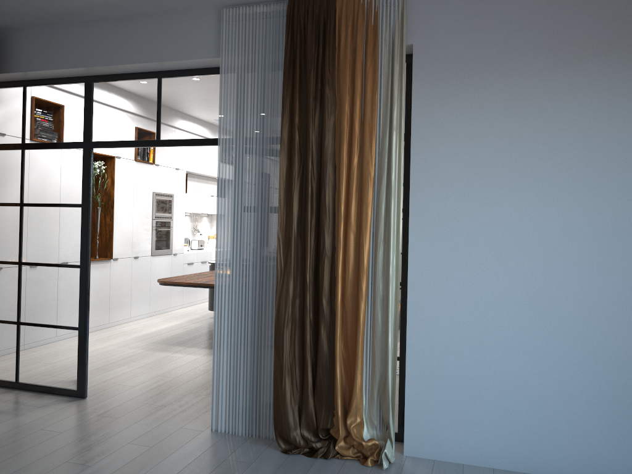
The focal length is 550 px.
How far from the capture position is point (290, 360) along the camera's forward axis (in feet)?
11.8

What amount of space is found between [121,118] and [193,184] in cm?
572

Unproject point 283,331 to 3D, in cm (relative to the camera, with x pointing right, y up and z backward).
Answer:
(-21, -72, -361)

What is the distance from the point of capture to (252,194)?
3.86 m

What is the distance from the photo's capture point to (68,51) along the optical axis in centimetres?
440

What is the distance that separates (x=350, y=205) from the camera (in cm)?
360

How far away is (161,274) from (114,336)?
192cm

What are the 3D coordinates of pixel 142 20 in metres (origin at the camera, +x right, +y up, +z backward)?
(-1.33, 1.55, -4.20)

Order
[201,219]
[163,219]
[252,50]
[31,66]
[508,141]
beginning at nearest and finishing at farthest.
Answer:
[508,141], [252,50], [31,66], [163,219], [201,219]

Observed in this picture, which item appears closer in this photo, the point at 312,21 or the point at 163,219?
the point at 312,21

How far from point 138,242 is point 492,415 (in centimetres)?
618

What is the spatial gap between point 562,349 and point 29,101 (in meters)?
4.63

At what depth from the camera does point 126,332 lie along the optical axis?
7.29m

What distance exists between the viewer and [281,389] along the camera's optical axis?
3582mm

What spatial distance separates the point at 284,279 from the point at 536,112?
1908 millimetres

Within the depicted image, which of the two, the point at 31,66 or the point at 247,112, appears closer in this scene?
the point at 247,112

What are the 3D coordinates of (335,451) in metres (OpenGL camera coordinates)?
(0.12, -1.47, -3.51)

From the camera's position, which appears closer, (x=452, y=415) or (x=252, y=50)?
(x=452, y=415)

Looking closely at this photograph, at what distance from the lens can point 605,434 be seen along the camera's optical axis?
10.6 feet

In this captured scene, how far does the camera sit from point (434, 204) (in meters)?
3.55

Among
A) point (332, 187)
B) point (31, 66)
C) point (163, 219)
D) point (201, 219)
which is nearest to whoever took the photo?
point (332, 187)

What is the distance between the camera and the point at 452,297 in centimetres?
351

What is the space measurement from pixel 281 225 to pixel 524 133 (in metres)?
1.65
